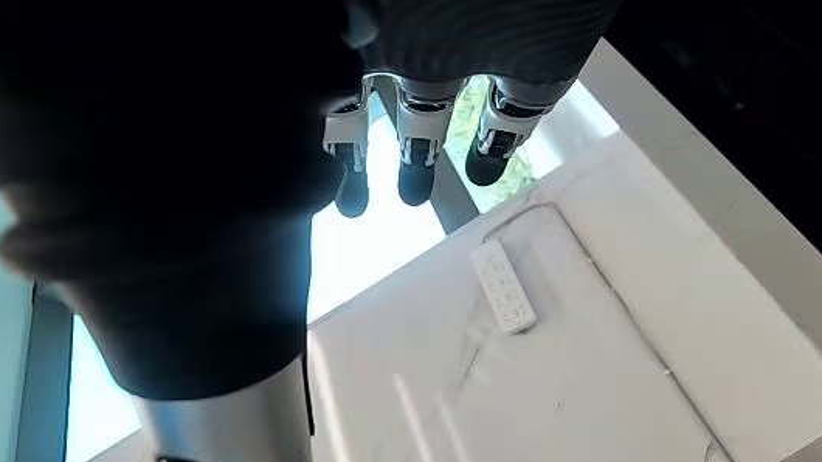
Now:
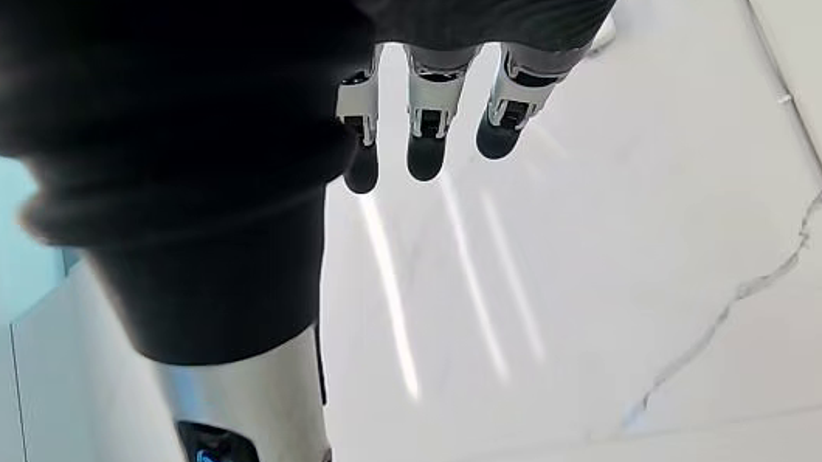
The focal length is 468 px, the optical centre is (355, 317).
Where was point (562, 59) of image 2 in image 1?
on the gripper
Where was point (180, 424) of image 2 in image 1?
on the gripper
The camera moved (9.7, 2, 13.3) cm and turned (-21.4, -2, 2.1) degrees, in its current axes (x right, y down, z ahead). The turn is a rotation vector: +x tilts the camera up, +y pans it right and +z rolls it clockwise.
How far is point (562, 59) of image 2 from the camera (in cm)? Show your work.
Match in image 1: it moves with the camera, so can't triangulate
Depth by eye ≈ 11.0 cm
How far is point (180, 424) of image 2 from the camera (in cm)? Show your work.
Match in image 1: it moves with the camera, so can't triangulate
Depth by eye ≈ 6.4 cm
